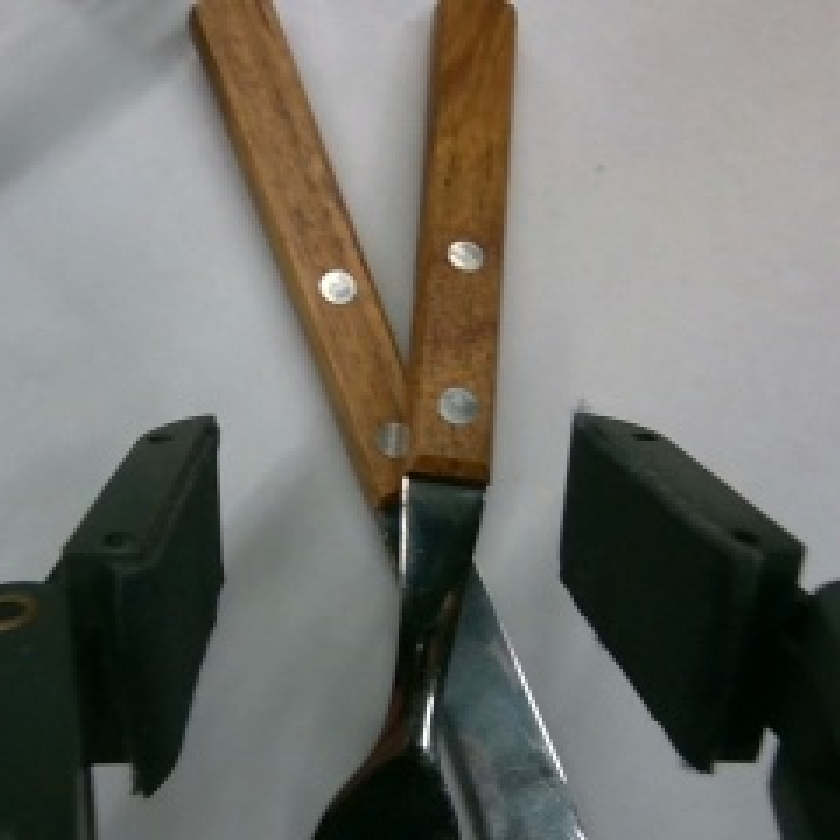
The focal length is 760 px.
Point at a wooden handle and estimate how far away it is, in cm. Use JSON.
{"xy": [463, 211], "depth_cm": 12.8}
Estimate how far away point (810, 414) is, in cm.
14.1
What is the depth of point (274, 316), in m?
0.14
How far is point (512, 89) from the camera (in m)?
0.14
